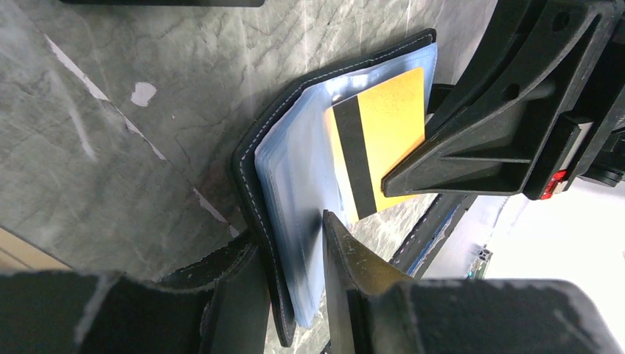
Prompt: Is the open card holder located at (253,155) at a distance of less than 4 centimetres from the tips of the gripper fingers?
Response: No

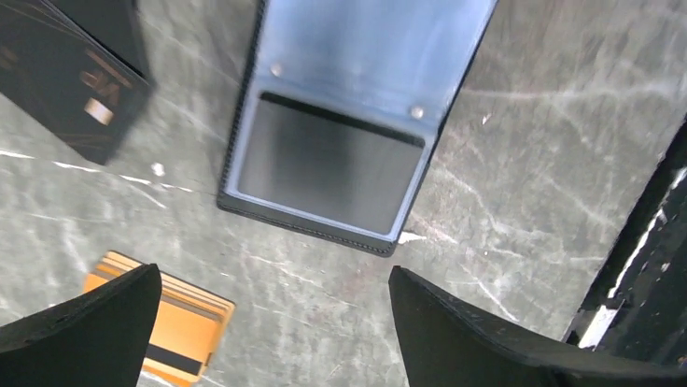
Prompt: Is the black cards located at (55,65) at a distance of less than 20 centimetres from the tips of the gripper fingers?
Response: Yes

